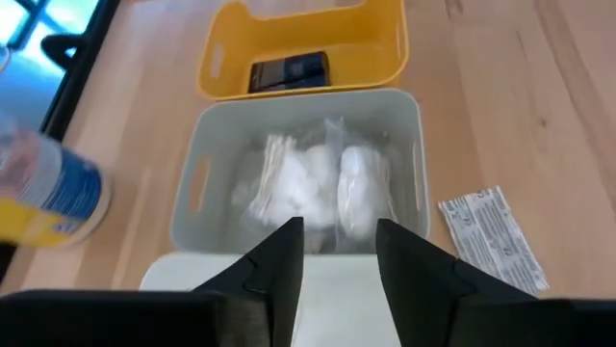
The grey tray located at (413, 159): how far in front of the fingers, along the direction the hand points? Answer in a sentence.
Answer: Ignoring sideways offset, the grey tray is ahead of the fingertips along the gripper's axis by 14.6 centimetres.
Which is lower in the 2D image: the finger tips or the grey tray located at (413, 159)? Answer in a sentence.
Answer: The finger tips are lower in the 2D image.
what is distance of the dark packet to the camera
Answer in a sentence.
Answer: The z-distance from the camera to the dark packet is 36.6 centimetres.
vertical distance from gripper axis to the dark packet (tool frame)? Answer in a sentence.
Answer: To bring the jaws onto the dark packet vertically in the wrist view, the gripper should travel 4.6 centimetres up.
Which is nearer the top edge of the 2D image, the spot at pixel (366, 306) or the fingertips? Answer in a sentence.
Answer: The fingertips are closer to the top edge than the spot at pixel (366, 306).
